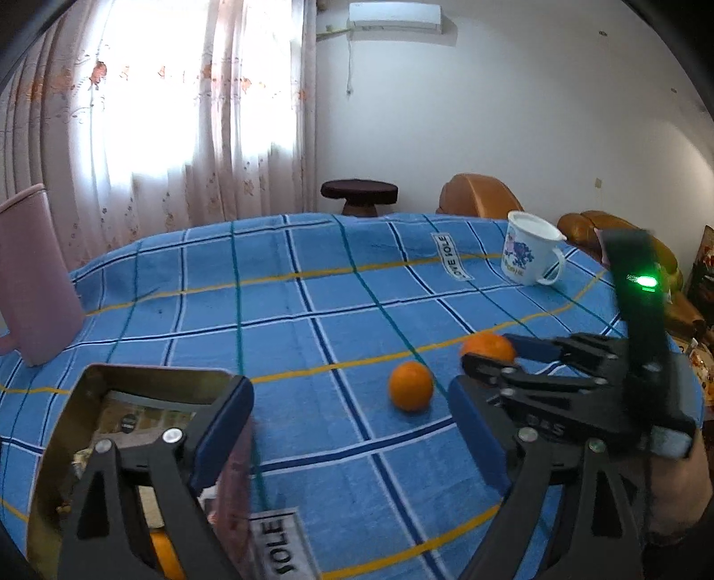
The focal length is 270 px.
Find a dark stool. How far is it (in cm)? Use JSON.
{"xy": [360, 194], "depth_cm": 189.2}
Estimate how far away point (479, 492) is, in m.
0.133
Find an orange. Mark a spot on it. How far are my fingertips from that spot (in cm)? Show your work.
Where the fingertips would meet: pixel (348, 376), depth ≈ 13.1 cm
Orange: pixel (410, 381), depth ≈ 18.3 cm
Forward = object depth - fingertip depth = 18.3 - 13.1 = 5.2 cm
Right of the fingertips ≈ 4.3 cm
Down from the fingertips ≈ 1.9 cm
Total distance = √(forward² + right² + down²) = √(5.2² + 4.3² + 1.9²) = 7.0 cm
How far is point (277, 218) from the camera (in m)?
0.375
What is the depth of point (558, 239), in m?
0.312
